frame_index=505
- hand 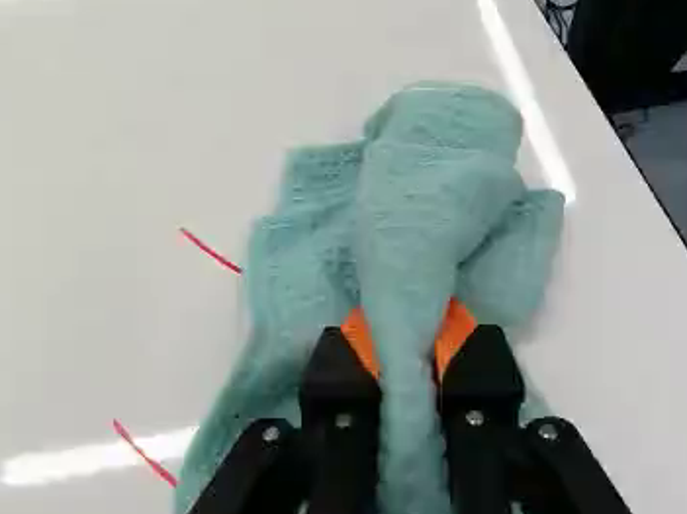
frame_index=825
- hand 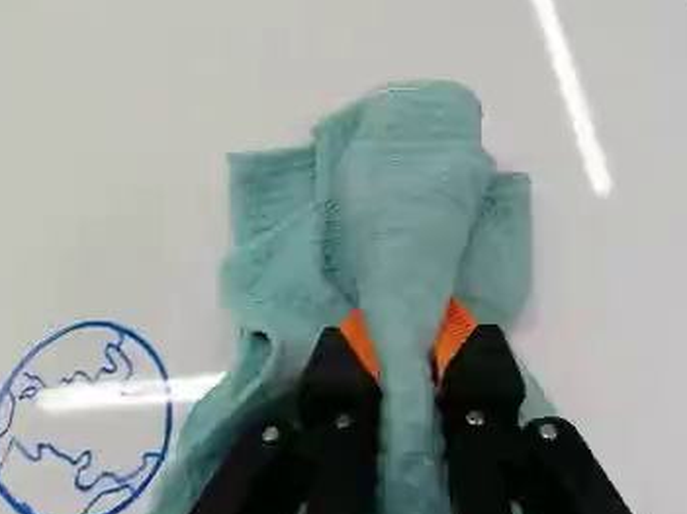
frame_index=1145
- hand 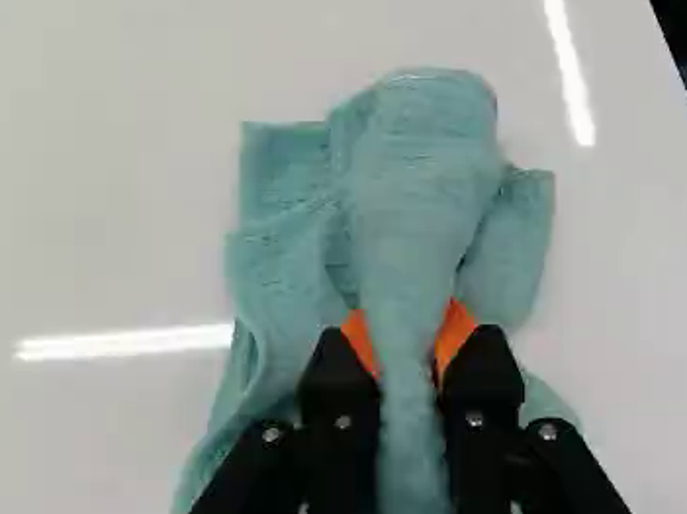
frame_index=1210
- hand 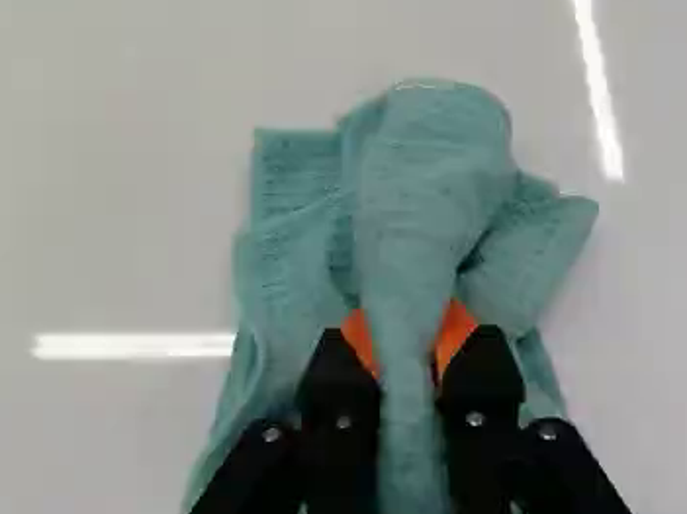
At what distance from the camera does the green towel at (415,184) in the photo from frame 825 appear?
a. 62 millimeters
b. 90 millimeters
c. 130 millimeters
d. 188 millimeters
d. 188 millimeters
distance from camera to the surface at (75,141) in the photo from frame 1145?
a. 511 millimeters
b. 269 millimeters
b. 269 millimeters
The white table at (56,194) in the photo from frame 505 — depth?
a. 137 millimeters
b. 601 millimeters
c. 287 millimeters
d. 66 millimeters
c. 287 millimeters
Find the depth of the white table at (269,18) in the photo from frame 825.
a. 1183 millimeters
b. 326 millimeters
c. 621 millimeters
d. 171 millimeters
b. 326 millimeters
